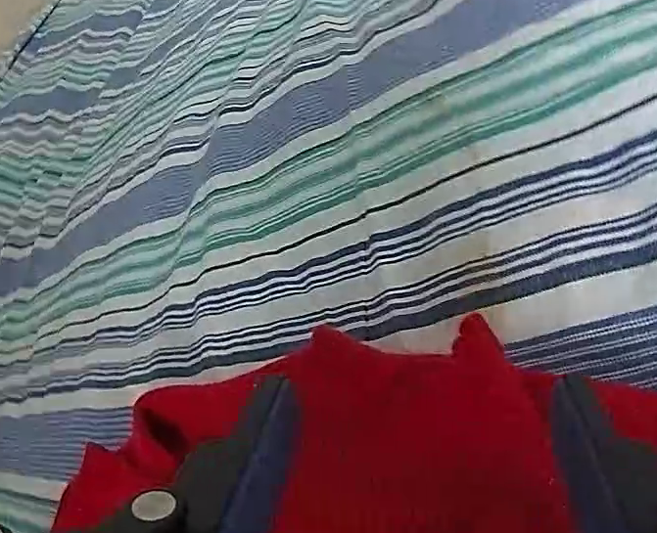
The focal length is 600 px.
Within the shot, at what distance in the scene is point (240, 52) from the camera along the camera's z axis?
20.18 inches

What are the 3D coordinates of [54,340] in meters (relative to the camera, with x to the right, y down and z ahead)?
(-0.233, 0.064, 0.473)

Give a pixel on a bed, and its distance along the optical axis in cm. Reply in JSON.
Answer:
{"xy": [607, 31], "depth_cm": 20.8}

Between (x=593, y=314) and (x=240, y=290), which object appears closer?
(x=593, y=314)

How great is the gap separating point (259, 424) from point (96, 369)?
0.328 meters

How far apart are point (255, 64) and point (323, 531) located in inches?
15.18

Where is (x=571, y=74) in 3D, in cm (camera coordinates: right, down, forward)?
(9.3, -7.4, 21.2)

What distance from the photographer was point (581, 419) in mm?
94

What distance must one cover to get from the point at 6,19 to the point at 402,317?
3.961 feet

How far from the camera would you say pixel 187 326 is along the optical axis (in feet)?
1.082

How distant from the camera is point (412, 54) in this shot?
1.002 feet

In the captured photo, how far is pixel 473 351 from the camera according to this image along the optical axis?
184 millimetres

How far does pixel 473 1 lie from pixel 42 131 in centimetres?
72.8

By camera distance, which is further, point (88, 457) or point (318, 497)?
point (88, 457)

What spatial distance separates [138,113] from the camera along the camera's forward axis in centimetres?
63.3

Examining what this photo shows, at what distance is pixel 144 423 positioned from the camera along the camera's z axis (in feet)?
0.945

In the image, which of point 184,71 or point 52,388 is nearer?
point 52,388

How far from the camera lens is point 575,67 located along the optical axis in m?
0.213
